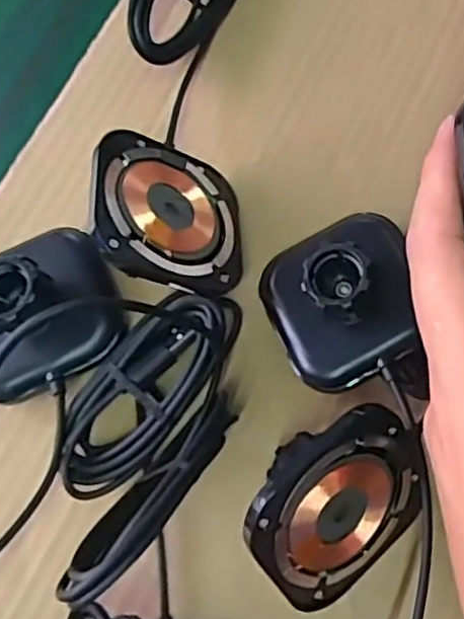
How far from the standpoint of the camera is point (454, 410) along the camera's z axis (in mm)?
141

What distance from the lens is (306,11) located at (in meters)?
0.284

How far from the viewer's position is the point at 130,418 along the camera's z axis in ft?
0.850

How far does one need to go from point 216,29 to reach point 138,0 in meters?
0.036

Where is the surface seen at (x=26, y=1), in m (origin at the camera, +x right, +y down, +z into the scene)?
(-0.105, -0.160, 0.344)

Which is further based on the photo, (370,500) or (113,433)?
(113,433)

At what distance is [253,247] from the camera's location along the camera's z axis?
0.873 feet

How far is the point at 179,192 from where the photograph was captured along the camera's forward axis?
25.1 cm

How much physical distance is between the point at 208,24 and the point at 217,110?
1.72 inches

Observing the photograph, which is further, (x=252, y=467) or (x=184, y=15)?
(x=184, y=15)

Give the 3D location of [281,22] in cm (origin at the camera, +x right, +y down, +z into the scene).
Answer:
(2.2, -12.9, 28.4)

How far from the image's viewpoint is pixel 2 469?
0.862 feet

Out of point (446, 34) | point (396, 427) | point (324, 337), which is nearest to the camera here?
point (396, 427)

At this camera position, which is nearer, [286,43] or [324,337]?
[324,337]

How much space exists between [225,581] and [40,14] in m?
0.283

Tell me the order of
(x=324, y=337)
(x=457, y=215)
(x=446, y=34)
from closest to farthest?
1. (x=457, y=215)
2. (x=324, y=337)
3. (x=446, y=34)

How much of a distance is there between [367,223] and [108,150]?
9.9cm

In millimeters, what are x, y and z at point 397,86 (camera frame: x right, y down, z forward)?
(71, -96, 270)

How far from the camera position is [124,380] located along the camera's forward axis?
0.811 ft

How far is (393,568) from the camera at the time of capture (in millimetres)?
233

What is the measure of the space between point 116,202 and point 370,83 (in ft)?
0.407

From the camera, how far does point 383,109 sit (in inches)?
10.51

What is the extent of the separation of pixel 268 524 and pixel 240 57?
19.1 cm
